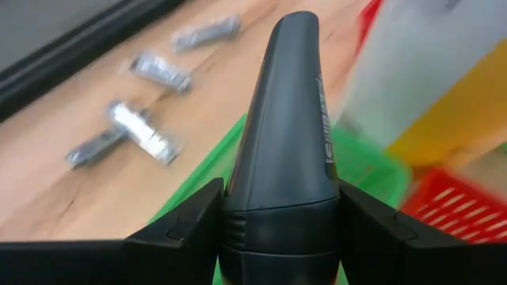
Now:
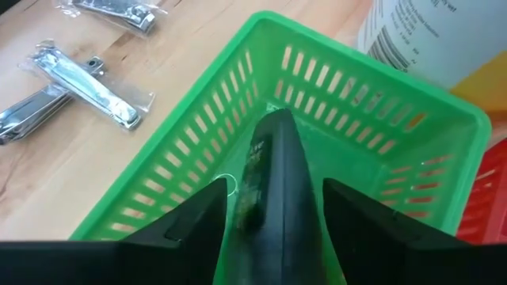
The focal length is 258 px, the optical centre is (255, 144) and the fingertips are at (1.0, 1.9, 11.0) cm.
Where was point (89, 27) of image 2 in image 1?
[142, 85]
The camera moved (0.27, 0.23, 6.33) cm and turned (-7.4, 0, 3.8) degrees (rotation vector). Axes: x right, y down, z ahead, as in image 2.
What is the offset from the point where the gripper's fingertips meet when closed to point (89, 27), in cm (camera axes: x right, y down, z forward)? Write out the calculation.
Match in image 1: (142, 85)
Lens distortion: small
Corrected for the turn = (142, 85) rotated by (7.4, 0, -3.8) degrees = (133, 57)
Shift in x = 133 - 89 = 44 px
Pixels from centre = 133 - 255 = -122 px
Depth = (focal length * move right - pixels from centre * move ahead) / shift = (258 * 0.27 - (-122) * 6.33) / 44 = (69.66 - (-772.26)) / 44 = 841.92 / 44 = 19.1 cm
Right of the camera ≈ -12.4 cm
Down from the camera ≈ -8.9 cm
Offset = (right, down, depth) - fingertips = (-12.4, -8.9, 19.1) - (1.0, 1.9, 11.0) = (-13.4, -10.8, 8.1) cm
Between the fingers? no
